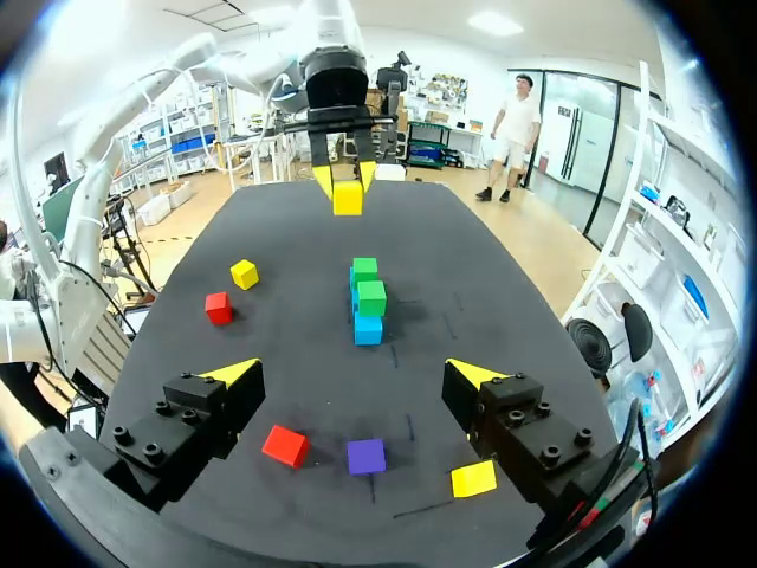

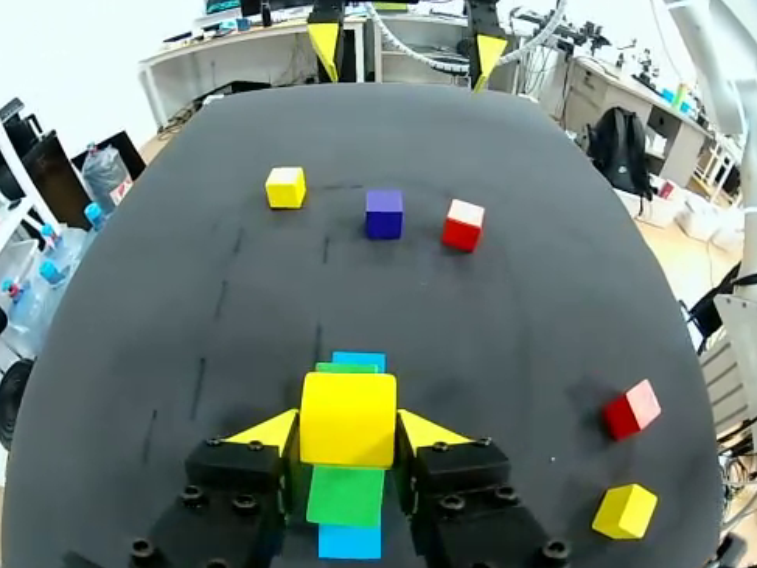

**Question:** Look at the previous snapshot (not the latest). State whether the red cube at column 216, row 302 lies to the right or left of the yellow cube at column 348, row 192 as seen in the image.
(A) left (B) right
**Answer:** (A) left

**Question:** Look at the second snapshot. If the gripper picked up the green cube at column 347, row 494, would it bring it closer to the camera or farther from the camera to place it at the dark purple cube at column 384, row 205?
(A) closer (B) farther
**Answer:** (B) farther

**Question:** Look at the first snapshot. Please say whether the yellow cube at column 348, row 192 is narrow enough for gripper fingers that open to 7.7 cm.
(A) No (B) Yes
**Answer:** (B) Yes

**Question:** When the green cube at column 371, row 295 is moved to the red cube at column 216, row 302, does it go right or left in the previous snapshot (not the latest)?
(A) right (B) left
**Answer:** (B) left

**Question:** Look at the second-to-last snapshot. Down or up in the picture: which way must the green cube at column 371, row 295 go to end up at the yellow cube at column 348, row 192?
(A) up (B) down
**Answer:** (A) up

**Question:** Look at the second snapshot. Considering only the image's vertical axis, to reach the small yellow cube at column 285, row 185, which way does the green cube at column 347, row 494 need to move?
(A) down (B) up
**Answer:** (B) up

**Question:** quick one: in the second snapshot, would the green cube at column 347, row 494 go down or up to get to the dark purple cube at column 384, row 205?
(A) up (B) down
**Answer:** (A) up

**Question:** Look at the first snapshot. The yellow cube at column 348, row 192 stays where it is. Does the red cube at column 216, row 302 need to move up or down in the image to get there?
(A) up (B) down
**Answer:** (A) up

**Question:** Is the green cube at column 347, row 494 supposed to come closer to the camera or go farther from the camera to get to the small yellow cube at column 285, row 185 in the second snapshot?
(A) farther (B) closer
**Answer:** (A) farther

